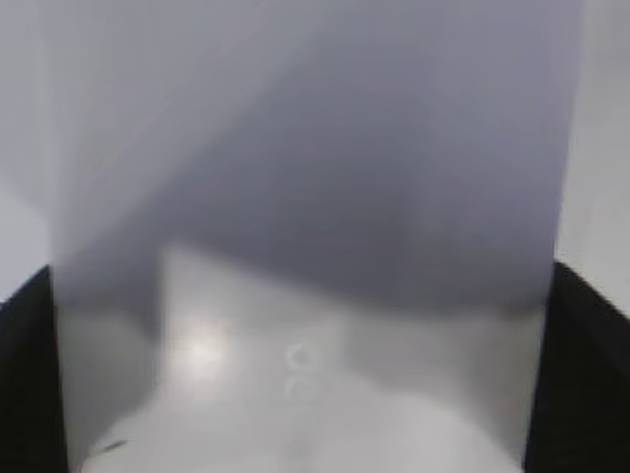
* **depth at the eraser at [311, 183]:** 98 mm
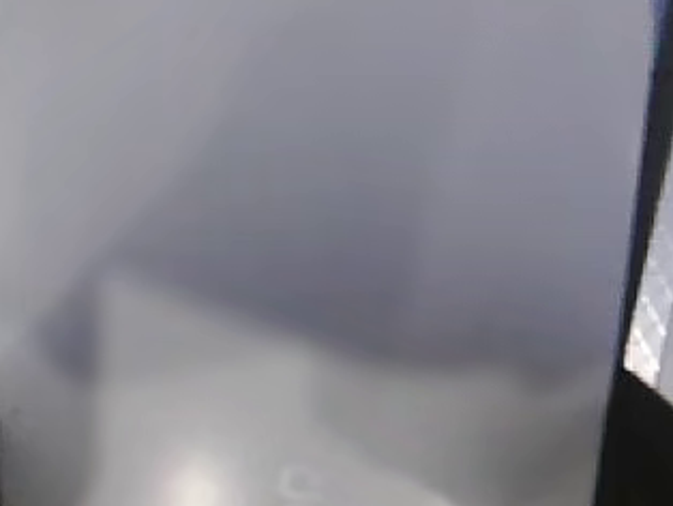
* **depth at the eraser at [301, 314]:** 100 mm
